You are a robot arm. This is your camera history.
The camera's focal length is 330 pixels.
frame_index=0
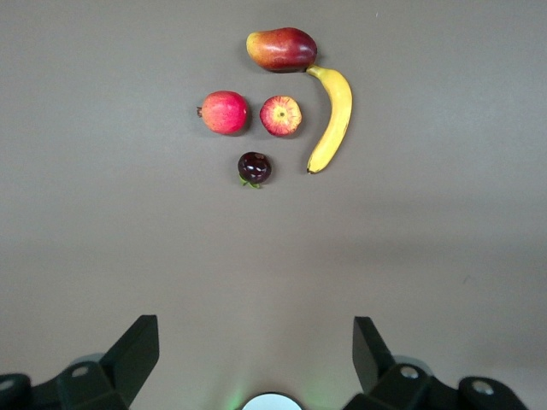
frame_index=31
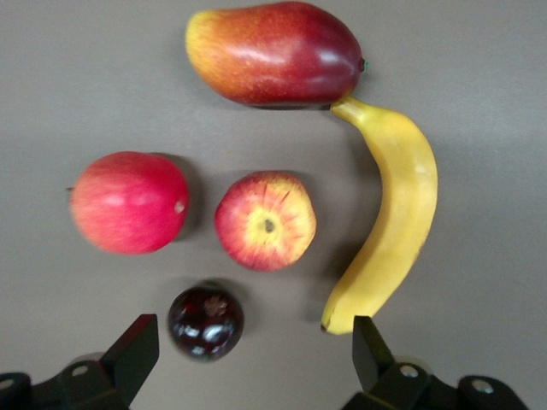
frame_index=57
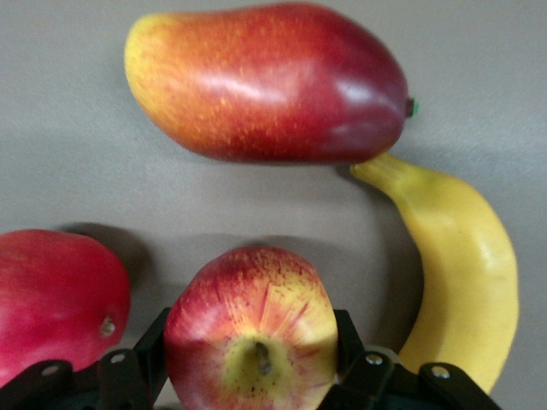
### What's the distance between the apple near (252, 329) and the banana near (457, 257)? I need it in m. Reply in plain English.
Roughly 0.100 metres.

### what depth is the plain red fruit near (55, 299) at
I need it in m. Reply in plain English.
Its depth is about 0.126 metres.

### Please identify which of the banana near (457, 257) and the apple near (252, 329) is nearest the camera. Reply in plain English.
The apple sits closer.

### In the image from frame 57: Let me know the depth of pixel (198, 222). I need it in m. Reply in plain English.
Depth: 0.183 metres.

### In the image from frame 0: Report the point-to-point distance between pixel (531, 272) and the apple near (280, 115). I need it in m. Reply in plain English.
It comes to 0.571 metres.

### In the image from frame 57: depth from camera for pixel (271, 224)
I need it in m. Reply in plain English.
I'd estimate 0.183 metres.

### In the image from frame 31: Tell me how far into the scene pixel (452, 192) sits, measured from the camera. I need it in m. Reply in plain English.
Looks like 0.273 metres.

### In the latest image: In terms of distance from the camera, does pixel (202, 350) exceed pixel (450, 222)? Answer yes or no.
no

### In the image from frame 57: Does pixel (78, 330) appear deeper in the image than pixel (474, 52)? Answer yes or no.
no

